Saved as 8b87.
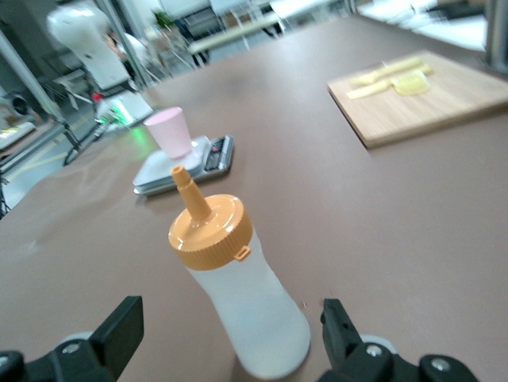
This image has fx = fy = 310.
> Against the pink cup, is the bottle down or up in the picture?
down
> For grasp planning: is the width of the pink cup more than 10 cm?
no
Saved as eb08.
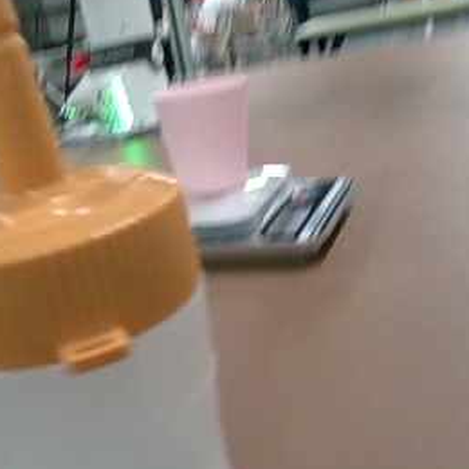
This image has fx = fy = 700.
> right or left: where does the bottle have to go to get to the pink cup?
right
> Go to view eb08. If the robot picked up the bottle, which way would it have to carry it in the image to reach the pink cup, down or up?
up
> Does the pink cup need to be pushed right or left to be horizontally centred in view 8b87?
right
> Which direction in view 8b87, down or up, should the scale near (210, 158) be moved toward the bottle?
down
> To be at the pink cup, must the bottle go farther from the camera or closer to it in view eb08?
farther
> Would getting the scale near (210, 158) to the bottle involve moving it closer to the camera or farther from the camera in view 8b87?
closer
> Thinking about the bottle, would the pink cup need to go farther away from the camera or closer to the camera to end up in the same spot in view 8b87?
closer
